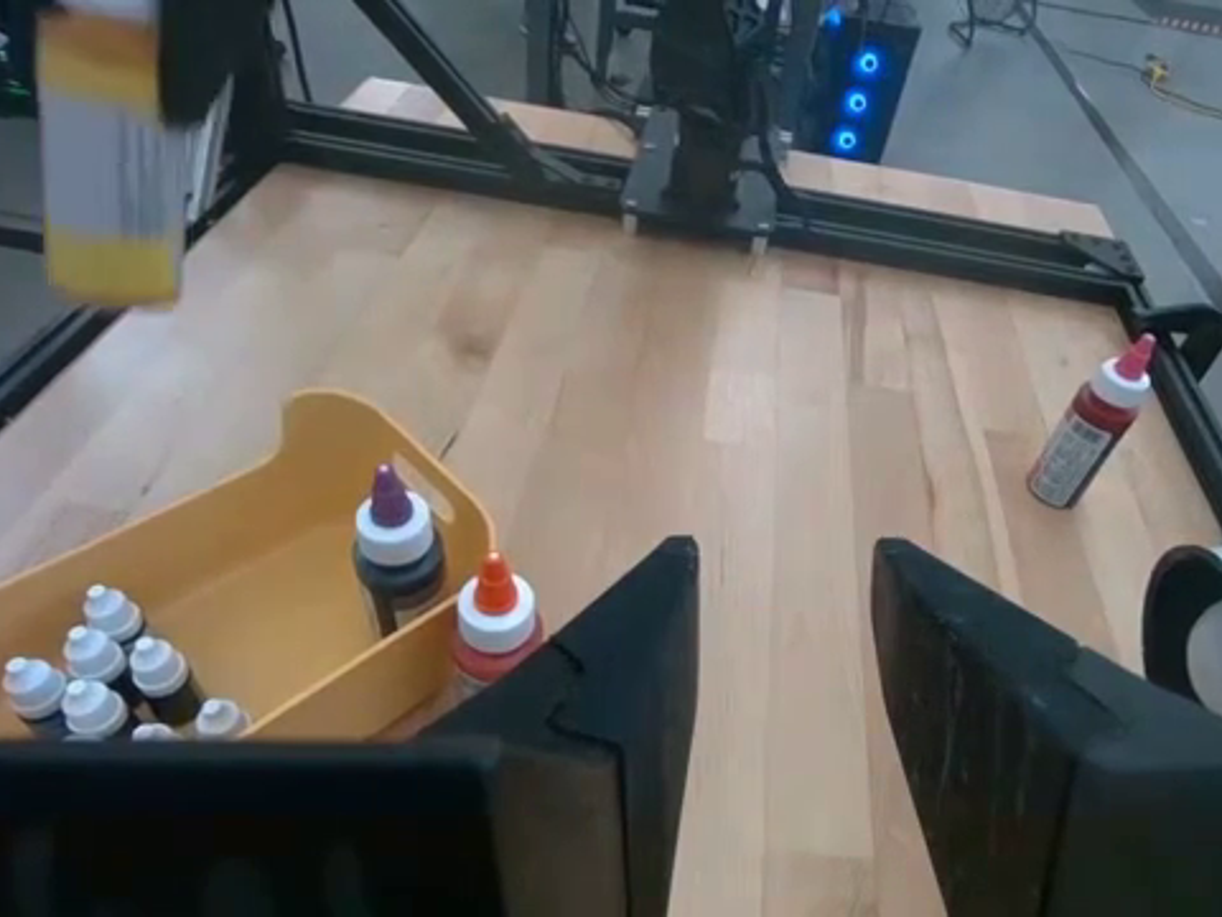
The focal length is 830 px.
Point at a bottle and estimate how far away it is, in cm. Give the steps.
Location: (1106, 403)
Opposite edges: (1040, 500), (1152, 339)
Span in pixels = sqrt((1152 - 1040)**2 + (500 - 339)**2) = 196 px
True span ~ 11.6 cm
Distance = focal length * true span / span in pixels = 830 * 11.6 / 196 = 49.1 cm
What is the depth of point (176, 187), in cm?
24.3
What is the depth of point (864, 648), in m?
0.418
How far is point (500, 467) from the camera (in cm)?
47.1
